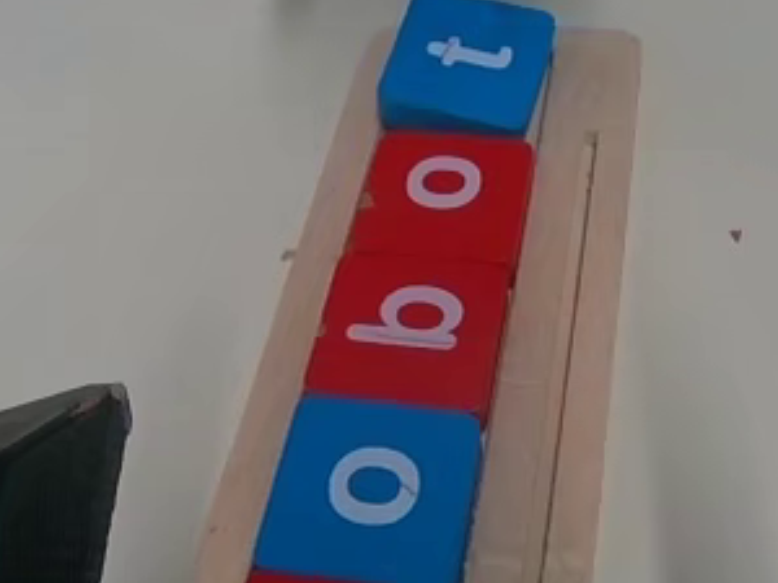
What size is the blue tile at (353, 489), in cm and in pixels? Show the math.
Physical size: about 2.8 cm
Endpoints: (279, 476), (471, 510)
Apparent size = sqrt((471 - 279)^2 + (510 - 476)^2) = 195 px
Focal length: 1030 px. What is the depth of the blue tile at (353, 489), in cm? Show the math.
Distance = focal length * physical size / apparent size = 1030 * 2.8 / 195 = 14.8 cm
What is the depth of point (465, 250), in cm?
16.8
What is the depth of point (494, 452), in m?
0.15
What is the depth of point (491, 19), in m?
0.20
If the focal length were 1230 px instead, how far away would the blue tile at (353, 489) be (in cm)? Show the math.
Distance = focal length * physical size / apparent size = 1230 * 2.8 / 195 = 17.7 cm
